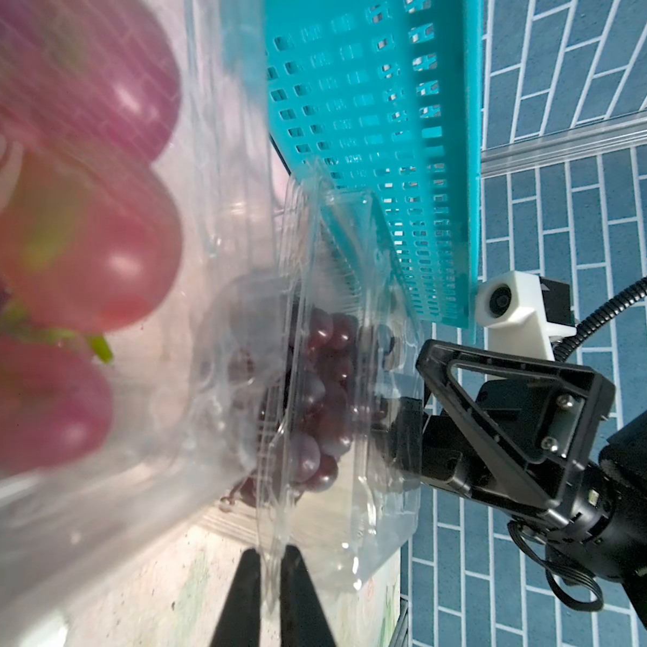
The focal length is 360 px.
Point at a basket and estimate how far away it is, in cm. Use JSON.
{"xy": [373, 68], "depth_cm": 15.3}
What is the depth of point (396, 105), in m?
0.165
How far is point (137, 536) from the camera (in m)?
0.126
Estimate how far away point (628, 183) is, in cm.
57.5
